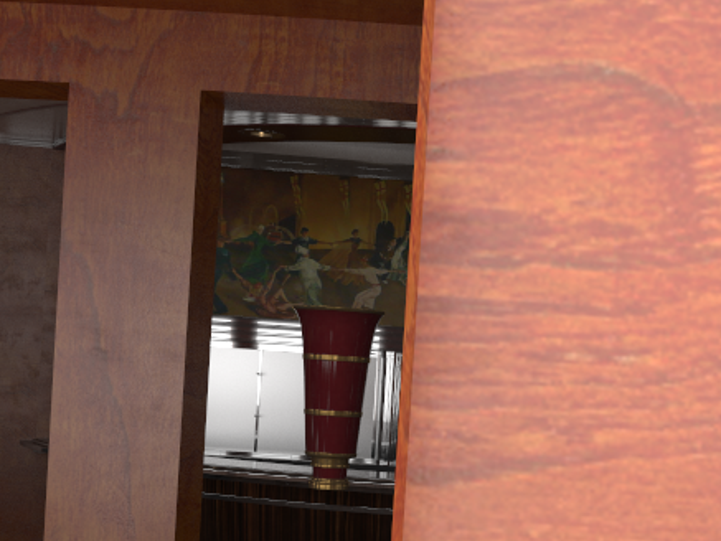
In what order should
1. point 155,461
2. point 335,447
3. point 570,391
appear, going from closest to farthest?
1. point 570,391
2. point 155,461
3. point 335,447

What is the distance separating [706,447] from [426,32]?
0.44 m

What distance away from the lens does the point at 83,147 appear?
154 inches

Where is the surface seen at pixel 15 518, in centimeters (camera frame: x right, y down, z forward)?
(-297, 216, 1295)

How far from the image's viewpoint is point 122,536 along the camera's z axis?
3.81 m

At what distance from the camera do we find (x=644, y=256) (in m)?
1.29

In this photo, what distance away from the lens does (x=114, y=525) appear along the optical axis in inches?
150

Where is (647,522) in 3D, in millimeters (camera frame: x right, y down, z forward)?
(255, 223, 1274)

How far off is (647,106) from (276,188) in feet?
40.0

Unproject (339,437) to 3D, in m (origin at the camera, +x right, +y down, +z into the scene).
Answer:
(-0.09, 0.69, 6.05)

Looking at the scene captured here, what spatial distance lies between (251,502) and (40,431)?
304cm

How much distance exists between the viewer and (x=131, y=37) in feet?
12.8

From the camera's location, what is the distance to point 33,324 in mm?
13070

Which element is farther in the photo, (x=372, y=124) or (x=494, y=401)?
(x=372, y=124)

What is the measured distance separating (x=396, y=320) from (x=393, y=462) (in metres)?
1.29

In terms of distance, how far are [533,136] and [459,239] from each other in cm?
11

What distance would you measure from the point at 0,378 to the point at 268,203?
2766 mm

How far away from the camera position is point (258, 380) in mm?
13493

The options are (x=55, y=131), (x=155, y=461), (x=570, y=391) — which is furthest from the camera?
(x=55, y=131)

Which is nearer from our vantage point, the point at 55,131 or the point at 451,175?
the point at 451,175

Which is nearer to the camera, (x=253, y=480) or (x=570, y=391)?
(x=570, y=391)

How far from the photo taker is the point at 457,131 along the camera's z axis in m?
1.31

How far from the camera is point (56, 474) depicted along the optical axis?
12.6 ft
